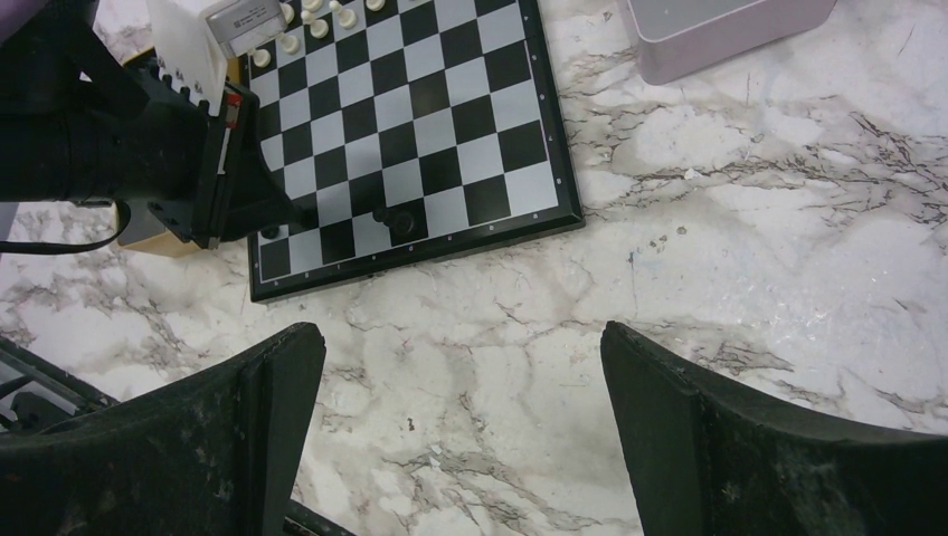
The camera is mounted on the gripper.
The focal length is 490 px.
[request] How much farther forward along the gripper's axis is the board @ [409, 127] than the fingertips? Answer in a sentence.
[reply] The forward offset of the board @ [409, 127] from the gripper's fingertips along the approach axis is 24cm.
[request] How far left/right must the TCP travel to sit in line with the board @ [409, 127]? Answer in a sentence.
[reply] The lateral move that lines the hand up with the board @ [409, 127] is 5cm to the left.
